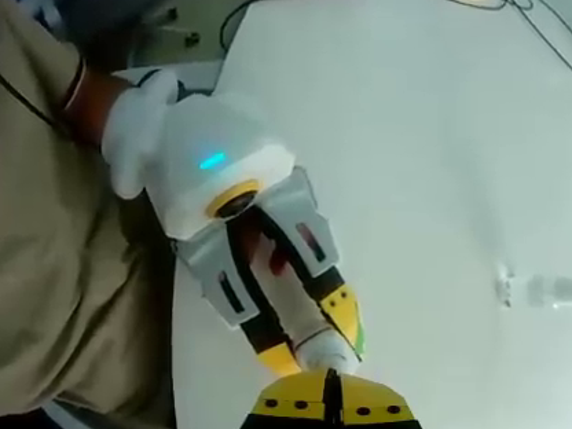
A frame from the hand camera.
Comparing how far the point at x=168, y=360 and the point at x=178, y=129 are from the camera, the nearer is the point at x=178, y=129.
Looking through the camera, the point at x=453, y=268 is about twenty-three centimetres away.
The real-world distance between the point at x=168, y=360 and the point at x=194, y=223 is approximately twenty-one centimetres.
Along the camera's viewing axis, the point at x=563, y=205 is twenty-five centimetres out.
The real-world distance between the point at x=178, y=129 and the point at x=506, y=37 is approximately fifty-four centimetres.
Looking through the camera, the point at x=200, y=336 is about twenty-two centimetres away.
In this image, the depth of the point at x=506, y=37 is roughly thirty-two centimetres.
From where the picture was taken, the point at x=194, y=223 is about thirteen centimetres away.
